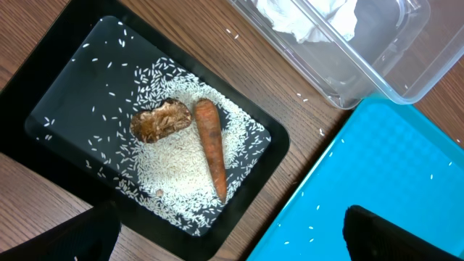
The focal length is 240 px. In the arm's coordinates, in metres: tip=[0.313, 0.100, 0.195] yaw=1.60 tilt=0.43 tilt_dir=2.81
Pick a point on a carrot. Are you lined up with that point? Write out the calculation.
Carrot: pixel (210, 148)
Where the gripper would land: (207, 152)
Error right in the image ≈ 0.004 m
Error up in the image ≈ 0.005 m
Image right, in the arm's axes = (cos(yaw), sin(yaw)) = (cos(1.60), sin(1.60)) = (-0.029, 1.000)
Image up, in the arm's axes = (-sin(yaw), cos(yaw)) = (-1.000, -0.029)
Move = error right × image right + error up × image up = 0.004 × (-0.029, 1.000) + 0.005 × (-1.000, -0.029) = (-0.005, 0.004) m
Goal = tip + move = (0.313, 0.100) + (-0.005, 0.004) = (0.308, 0.104) m
Distance to move = √((-0.005)² + 0.004²) = 0.006 m
Lined up (within 0.02 m)? 0.006 < 0.02, so yes
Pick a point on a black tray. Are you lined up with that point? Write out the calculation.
Black tray: pixel (80, 94)
Where the gripper would land: (207, 152)
Error right in the image ≈ -0.142 m
Error up in the image ≈ 0.064 m
Image right, in the arm's axes = (cos(yaw), sin(yaw)) = (cos(1.60), sin(1.60)) = (-0.029, 1.000)
Image up, in the arm's axes = (-sin(yaw), cos(yaw)) = (-1.000, -0.029)
Move = error right × image right + error up × image up = -0.142 × (-0.029, 1.000) + 0.064 × (-1.000, -0.029) = (-0.060, -0.144) m
Goal = tip + move = (0.313, 0.100) + (-0.060, -0.144) = (0.253, -0.044) m
Distance to move = √((-0.060)² + (-0.144)²) = 0.156 m
Lined up (within 0.02 m)? 0.156 ≥ 0.02, so no
